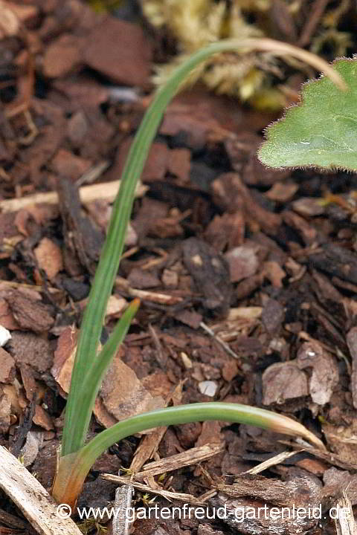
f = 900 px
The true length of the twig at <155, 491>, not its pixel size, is 2.1cm.
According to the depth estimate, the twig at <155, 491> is 17.7cm from the camera.
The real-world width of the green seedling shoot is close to 4.9cm.
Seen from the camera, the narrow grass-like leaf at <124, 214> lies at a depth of 16.9cm.
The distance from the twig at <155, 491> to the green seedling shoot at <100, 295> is 4.2cm.
